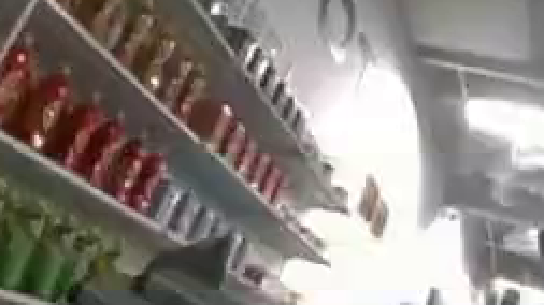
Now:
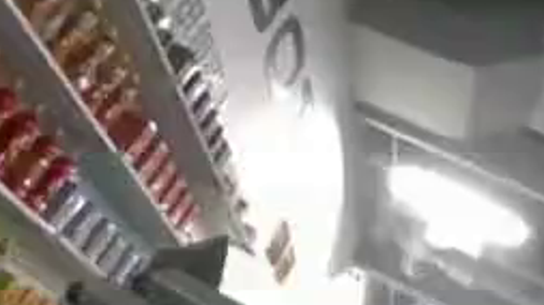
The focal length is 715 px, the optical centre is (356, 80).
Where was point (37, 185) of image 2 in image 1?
[135, 187]
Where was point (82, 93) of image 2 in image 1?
[156, 92]
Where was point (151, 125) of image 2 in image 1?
[225, 109]
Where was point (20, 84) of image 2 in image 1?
[97, 96]
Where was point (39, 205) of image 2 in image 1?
[141, 205]
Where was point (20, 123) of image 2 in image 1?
[106, 132]
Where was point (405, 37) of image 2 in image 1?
out of view
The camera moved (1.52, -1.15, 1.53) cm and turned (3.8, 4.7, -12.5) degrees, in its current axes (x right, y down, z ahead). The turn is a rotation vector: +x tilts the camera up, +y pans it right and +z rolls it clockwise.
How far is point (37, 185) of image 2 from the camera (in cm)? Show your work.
In image 1: (135, 187)
Lens distortion: small
With the camera's turn undone = (135, 187) rotated by (-3.8, -4.7, 12.5) degrees = (43, 180)
Parallax in x = 43 - 37 = 6 px, too small to triangulate
Depth by eye: about 231.4 cm
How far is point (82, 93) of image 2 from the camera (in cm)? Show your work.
In image 1: (156, 92)
Lens distortion: small
With the camera's turn undone = (156, 92) rotated by (-3.8, -4.7, 12.5) degrees = (88, 89)
Parallax in x = 88 - 82 = 6 px, too small to triangulate
Depth by eye: about 225.4 cm
